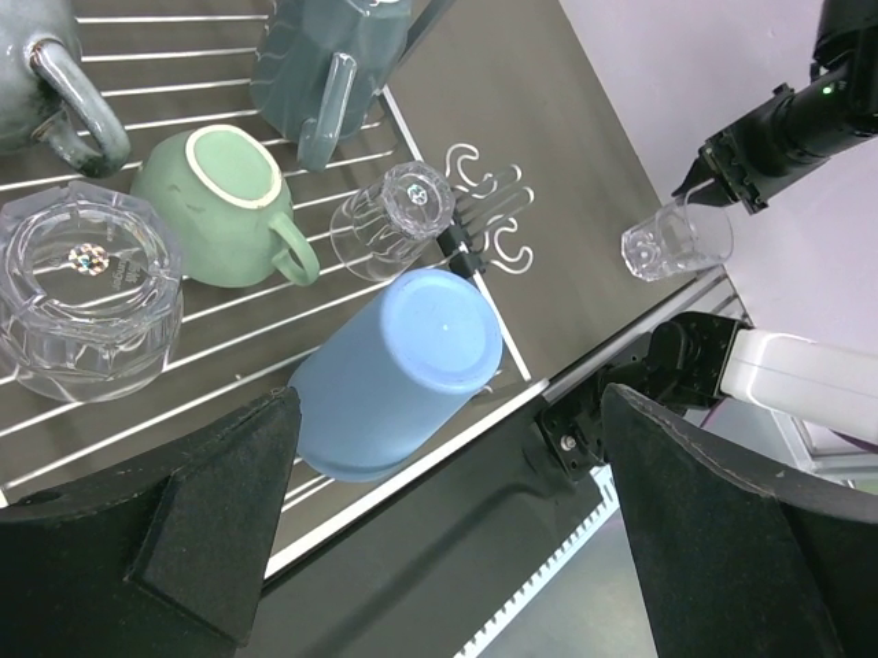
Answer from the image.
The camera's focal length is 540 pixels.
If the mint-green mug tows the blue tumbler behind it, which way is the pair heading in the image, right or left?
left
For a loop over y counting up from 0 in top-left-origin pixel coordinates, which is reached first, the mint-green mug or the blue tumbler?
the mint-green mug
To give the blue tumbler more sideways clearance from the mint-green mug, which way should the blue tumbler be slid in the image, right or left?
right
